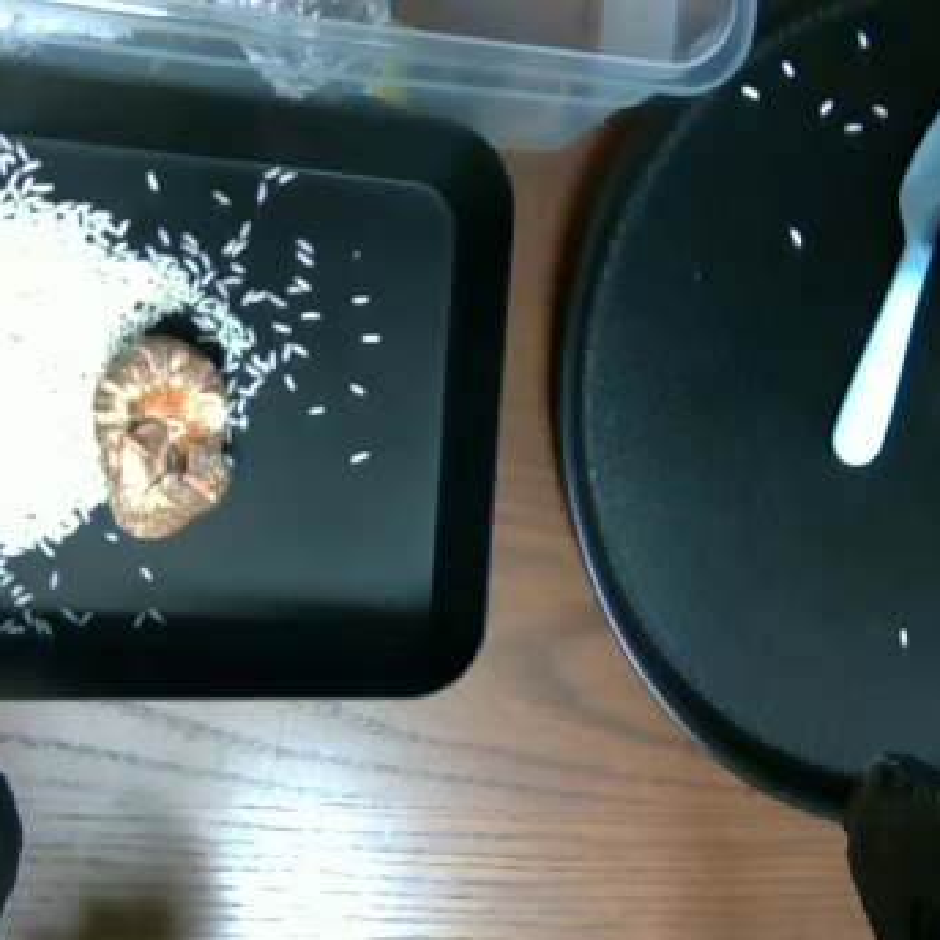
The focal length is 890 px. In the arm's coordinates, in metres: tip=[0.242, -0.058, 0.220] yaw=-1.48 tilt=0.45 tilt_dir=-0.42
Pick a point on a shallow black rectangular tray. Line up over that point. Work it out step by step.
Shallow black rectangular tray: at (323, 583)
Going straight down, the gripper lands at: (286, 542)
Offset right in the picture ≈ 0.013 m
Offset up in the picture ≈ -0.015 m
Picture right, in the arm's axes = (cos(yaw), sin(yaw)) = (cos(-1.48), sin(-1.48)) = (0.091, -0.996)
Picture up, in the arm's axes = (-sin(yaw), cos(yaw)) = (0.996, 0.091)
Move = offset right × picture right + offset up × picture up = 0.013 × (0.091, -0.996) + (-0.015) × (0.996, 0.091) = (-0.014, -0.014) m
Target = tip + move = (0.242, -0.058) + (-0.014, -0.014) = (0.228, -0.072) m
Length of the move = √((-0.014)² + (-0.014)²) = 0.01980 m
Lined up to begin with (within 0.02 m)? 0.01980 < 0.02, so yes
